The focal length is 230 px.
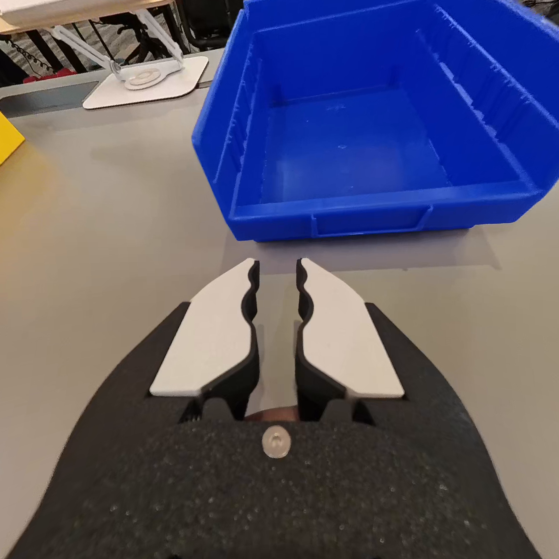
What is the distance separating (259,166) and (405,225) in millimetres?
166

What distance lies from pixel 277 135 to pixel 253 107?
0.059 meters

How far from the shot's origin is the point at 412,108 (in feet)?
0.950

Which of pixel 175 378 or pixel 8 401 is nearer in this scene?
pixel 175 378

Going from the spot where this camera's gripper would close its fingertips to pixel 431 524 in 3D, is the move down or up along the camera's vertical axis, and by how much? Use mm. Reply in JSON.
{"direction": "down", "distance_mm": 51}

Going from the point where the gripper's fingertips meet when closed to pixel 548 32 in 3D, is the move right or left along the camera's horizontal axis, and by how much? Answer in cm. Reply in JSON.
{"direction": "right", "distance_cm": 15.8}

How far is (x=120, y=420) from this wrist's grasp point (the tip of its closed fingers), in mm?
104

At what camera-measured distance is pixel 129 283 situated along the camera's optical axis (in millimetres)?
220

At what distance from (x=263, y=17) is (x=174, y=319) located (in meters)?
0.380

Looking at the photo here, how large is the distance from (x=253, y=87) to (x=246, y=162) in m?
0.118

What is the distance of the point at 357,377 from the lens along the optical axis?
0.218ft

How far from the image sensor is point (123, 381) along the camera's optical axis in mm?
64

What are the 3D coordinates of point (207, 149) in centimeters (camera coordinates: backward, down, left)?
(-14.6, -8.1, 4.5)

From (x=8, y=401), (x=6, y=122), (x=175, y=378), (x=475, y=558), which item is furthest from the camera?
(x=6, y=122)

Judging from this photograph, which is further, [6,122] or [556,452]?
[6,122]

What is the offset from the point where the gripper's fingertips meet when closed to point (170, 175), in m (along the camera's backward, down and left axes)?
(-0.154, -0.122, 0.137)

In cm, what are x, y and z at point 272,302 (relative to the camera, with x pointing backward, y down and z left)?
(-18.9, 1.9, 0.6)

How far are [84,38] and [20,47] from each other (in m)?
0.863

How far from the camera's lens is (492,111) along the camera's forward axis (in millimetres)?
175

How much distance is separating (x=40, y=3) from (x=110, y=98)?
0.467 ft

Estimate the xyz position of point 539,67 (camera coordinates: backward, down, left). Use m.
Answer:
(-0.142, -0.128, -0.157)

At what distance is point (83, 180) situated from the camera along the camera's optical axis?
318mm

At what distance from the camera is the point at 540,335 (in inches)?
5.91

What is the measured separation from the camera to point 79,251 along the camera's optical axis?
0.251 m

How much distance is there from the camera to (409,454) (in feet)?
0.156

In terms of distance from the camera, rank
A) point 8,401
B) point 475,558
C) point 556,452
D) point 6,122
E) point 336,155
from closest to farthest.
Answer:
point 475,558 < point 556,452 < point 8,401 < point 336,155 < point 6,122

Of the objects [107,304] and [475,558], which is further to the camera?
[107,304]
